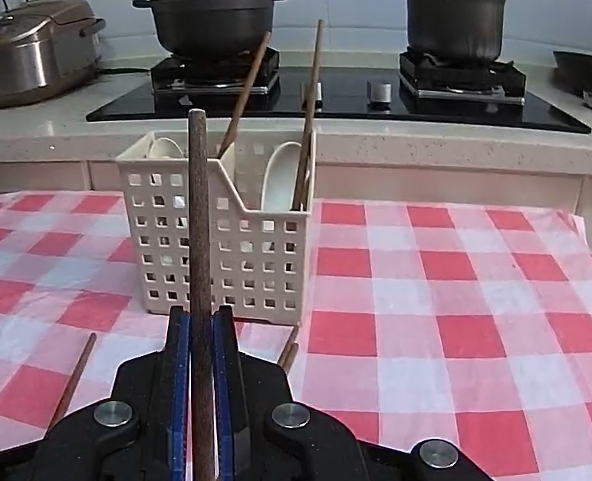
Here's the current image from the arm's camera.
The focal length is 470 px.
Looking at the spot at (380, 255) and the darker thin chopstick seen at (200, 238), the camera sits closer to the darker thin chopstick seen at (200, 238).
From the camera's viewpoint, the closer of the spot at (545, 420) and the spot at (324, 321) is the spot at (545, 420).
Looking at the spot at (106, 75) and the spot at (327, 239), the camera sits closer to the spot at (327, 239).
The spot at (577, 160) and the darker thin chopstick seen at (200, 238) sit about 62.1 cm from each other.
